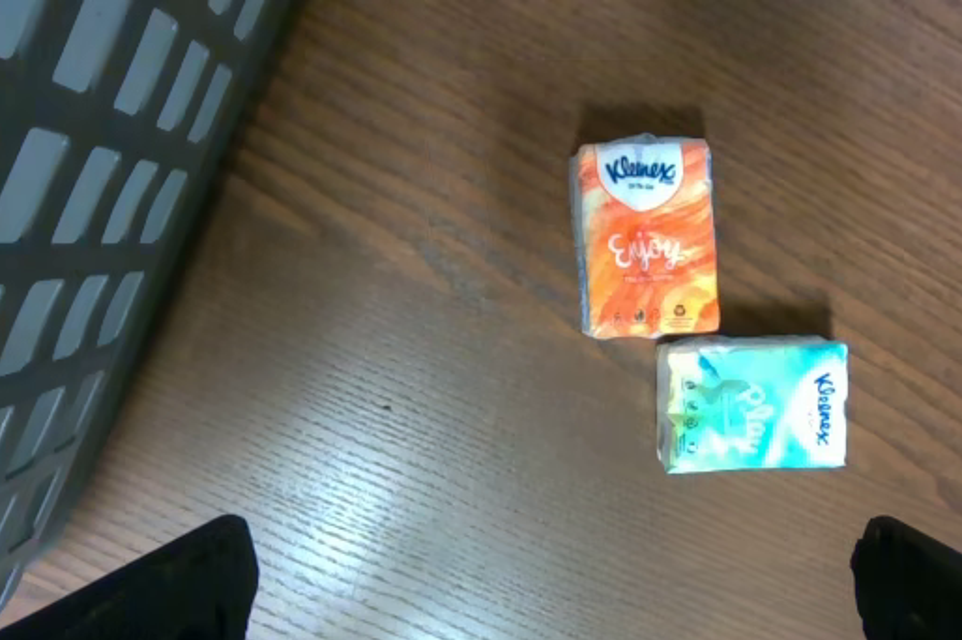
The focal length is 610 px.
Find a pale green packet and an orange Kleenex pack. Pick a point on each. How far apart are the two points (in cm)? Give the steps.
Pale green packet: pixel (751, 392), depth: about 23.7 cm
Orange Kleenex pack: pixel (642, 174), depth: about 22.9 cm
Difference in the image plane: about 9.3 cm
Depth difference = 23.7 - 22.9 = 0.8 cm
Straight-line distance = sqrt(difference in the image plane^2 + depth difference^2) = sqrt(9.3^2 + 0.8^2) = 9.3 cm
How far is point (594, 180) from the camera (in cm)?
22.7
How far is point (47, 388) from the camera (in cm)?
18.3
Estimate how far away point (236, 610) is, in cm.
9.1
